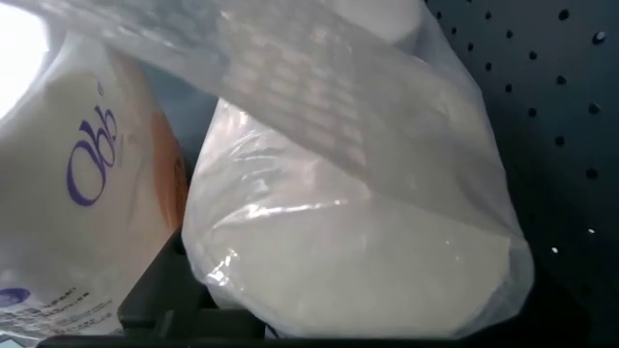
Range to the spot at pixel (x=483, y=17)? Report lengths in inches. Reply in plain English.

From where the picture was taken, the spot at pixel (x=483, y=17) is about 9.6 in away.

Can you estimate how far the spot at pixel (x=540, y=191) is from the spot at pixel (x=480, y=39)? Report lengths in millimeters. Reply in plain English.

distance from the spot at pixel (x=480, y=39) to the spot at pixel (x=540, y=191) is roughly 122 mm

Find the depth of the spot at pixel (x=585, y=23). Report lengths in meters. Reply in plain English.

The z-distance from the camera to the spot at pixel (x=585, y=23) is 0.181 m.

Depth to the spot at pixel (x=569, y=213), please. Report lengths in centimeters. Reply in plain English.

From the lens, the spot at pixel (x=569, y=213) is about 18.8 cm away.

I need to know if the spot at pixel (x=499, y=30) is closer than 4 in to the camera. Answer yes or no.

No

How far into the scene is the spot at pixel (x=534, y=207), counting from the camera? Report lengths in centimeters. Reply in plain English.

The depth of the spot at pixel (x=534, y=207) is 20.6 cm.

